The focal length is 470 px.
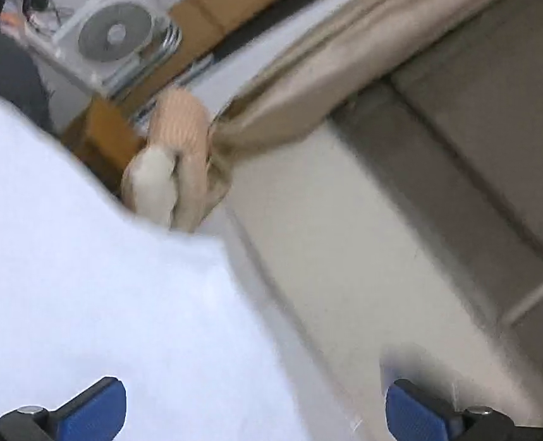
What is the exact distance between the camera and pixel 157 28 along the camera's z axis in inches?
59.09

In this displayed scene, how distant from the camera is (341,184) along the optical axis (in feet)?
4.278

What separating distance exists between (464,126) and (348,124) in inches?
14.36

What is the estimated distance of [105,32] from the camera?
1.378 m

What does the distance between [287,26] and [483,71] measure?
0.671 metres

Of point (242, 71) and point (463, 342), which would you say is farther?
point (242, 71)

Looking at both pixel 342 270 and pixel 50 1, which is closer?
pixel 342 270

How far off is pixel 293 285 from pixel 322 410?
343 mm

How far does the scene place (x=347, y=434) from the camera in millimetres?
1092

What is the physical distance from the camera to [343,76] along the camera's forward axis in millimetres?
1278

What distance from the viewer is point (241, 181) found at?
1416 millimetres

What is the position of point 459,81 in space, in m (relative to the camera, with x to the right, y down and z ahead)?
(0.599, -0.455, 1.393)

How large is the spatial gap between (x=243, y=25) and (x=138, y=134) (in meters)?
0.602

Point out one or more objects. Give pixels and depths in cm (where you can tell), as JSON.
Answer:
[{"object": "tied beige curtain", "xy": [370, 43], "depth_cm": 125.7}, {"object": "white garment", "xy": [22, 264]}]

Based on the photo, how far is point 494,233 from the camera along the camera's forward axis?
4.008 feet

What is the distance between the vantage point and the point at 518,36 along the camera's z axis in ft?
4.488

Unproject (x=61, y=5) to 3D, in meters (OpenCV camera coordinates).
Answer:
(-0.754, -0.811, 1.491)

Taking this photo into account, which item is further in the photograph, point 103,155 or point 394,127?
point 394,127
